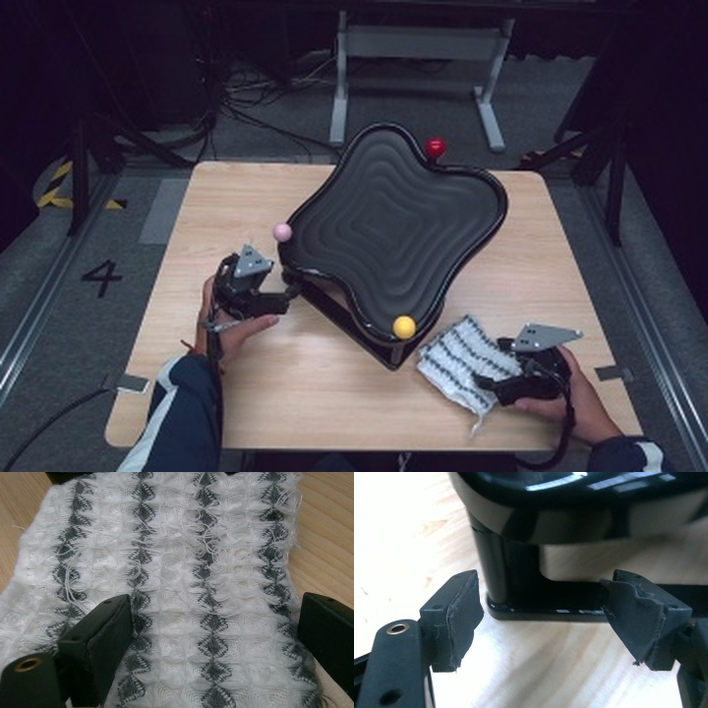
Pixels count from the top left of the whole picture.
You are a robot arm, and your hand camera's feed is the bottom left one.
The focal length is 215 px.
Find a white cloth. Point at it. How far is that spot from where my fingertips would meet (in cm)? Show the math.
Where the fingertips would meet: at (215, 602), depth ≈ 11.2 cm
White cloth: at (197, 561), depth ≈ 10.5 cm
Forward = object depth - fingertip depth = 10.5 - 11.2 = -0.7 cm
Right of the fingertips ≈ -0.9 cm
Down from the fingertips ≈ -2.1 cm
Straight-line distance = √(forward² + right² + down²) = √((-0.7)² + (-0.9)² + (-2.1)²) = 2.4 cm
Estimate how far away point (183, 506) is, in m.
0.117
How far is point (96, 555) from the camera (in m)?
0.105
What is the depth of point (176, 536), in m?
0.108
